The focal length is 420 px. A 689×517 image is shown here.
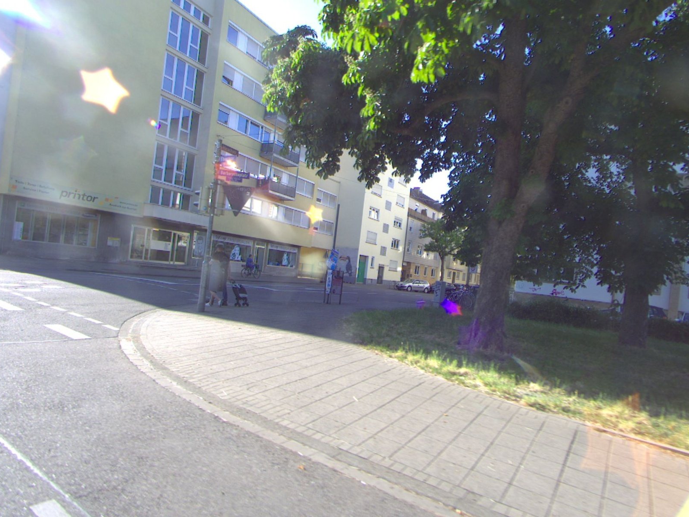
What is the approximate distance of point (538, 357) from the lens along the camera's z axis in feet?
28.0

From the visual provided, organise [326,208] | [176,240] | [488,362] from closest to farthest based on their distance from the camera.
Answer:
[488,362], [176,240], [326,208]

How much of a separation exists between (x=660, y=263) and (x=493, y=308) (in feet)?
21.9

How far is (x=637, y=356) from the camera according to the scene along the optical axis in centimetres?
1045

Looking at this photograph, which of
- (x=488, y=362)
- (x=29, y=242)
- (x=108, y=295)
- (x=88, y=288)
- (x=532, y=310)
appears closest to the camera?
(x=488, y=362)

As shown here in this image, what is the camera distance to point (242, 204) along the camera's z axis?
10675 millimetres

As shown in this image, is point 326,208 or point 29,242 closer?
point 29,242

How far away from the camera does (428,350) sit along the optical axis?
758 centimetres

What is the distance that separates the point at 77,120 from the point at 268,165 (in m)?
15.7

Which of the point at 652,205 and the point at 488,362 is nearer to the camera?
the point at 488,362

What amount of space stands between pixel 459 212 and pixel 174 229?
23.7m

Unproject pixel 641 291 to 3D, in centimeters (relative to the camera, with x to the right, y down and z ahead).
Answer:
(854, 92, 1180)

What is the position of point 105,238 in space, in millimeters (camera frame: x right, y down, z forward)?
(-15142, -1196, 27753)

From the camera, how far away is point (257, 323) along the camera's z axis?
9134 mm

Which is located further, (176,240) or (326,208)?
(326,208)

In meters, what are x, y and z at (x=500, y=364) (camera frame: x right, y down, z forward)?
(2.59, 1.69, 6.90)

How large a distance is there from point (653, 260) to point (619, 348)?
2560mm

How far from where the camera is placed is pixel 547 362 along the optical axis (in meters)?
7.69

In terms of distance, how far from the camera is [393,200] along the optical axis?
54.4 m

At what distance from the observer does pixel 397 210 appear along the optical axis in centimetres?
5570

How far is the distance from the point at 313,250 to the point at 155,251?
2095cm

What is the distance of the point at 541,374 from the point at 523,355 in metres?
1.80

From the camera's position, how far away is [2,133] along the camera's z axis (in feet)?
75.3
